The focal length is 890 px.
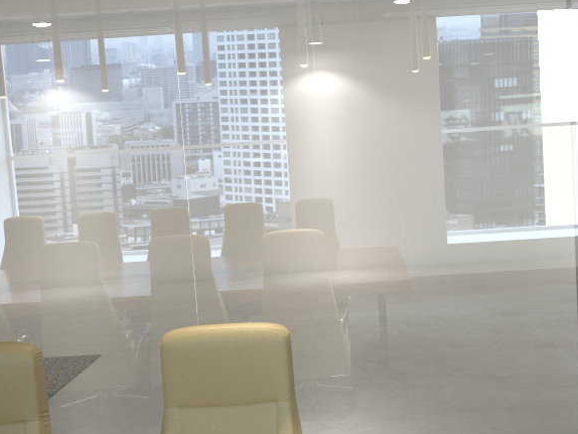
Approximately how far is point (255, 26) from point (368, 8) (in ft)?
1.89

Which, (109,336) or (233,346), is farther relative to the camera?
(109,336)

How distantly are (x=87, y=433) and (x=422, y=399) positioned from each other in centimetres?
178

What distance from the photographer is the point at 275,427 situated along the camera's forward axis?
2.93 metres

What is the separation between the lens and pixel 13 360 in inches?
115

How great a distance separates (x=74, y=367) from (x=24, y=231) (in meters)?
0.75

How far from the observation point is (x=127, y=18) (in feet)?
15.1

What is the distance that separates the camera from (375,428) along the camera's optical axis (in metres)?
4.67

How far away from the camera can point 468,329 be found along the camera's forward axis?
4.59 m

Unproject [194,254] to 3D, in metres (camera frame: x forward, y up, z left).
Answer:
(4.66, -0.19, 0.48)

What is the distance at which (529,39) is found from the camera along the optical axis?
175 inches

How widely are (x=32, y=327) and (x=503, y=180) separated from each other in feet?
8.41

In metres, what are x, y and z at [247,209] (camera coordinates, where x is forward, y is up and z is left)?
(4.62, 0.04, 0.21)

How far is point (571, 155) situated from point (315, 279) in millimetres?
1457

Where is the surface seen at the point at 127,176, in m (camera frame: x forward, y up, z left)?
(4.65, 0.21, 0.82)

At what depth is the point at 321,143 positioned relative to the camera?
4.57m

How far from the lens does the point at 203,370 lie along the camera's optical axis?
2948mm

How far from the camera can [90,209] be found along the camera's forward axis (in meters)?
4.68

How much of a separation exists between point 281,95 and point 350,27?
0.49 m

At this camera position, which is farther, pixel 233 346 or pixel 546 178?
pixel 546 178
